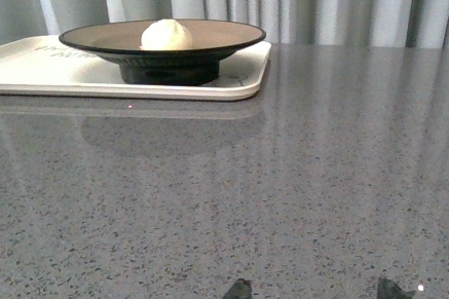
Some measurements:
How far off are the gripper fingertips from the plate near (193,66)? I need it in m.
Distance is 0.367m.
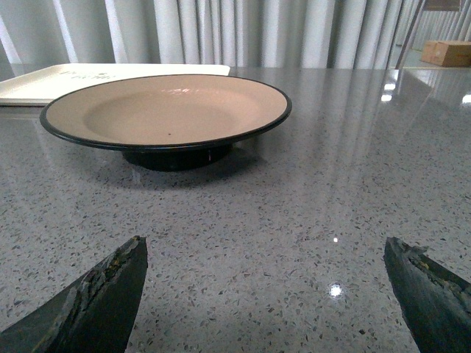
How far off are the gripper fingertips from the plate near (172,113)? I need it in m.
Distance is 0.266m.
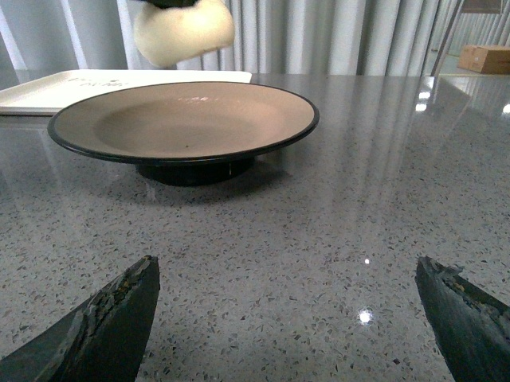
How far off are the gripper fingertips from the plate near (190,122)? I need it in m.
Distance is 0.269m.
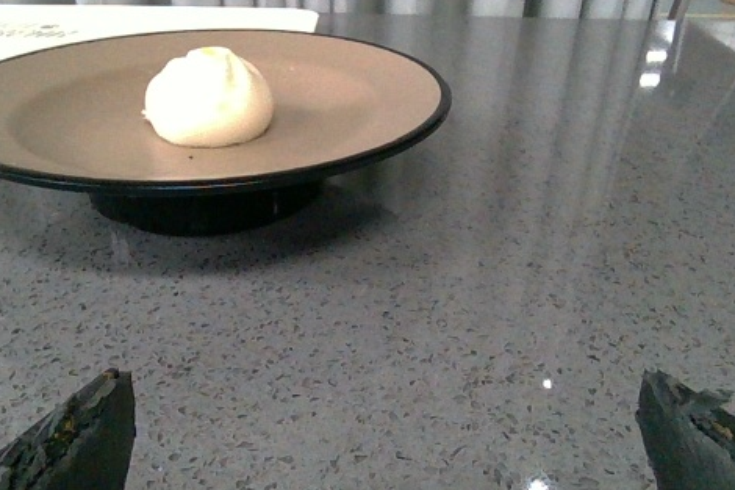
How far off are the gripper fingertips from the plate near (49,118)? I need it in m.
Distance is 0.253m.
